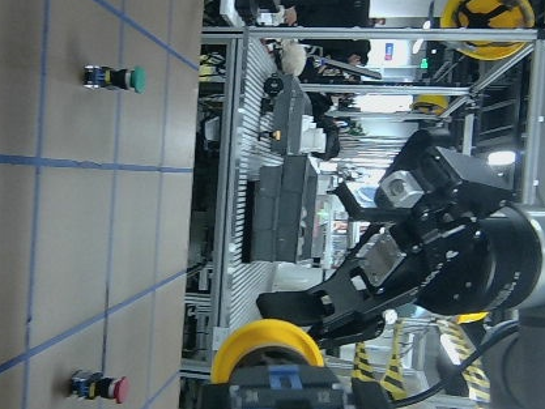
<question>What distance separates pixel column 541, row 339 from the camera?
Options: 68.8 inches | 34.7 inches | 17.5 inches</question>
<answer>17.5 inches</answer>
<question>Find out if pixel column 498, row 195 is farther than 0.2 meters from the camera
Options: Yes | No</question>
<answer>Yes</answer>
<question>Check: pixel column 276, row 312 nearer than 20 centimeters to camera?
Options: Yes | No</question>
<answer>No</answer>
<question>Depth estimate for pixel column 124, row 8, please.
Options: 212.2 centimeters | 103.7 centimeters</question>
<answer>103.7 centimeters</answer>
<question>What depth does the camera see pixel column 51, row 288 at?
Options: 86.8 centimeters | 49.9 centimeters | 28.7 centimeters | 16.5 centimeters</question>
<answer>86.8 centimeters</answer>
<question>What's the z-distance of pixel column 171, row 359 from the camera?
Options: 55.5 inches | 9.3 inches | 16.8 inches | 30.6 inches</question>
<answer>55.5 inches</answer>
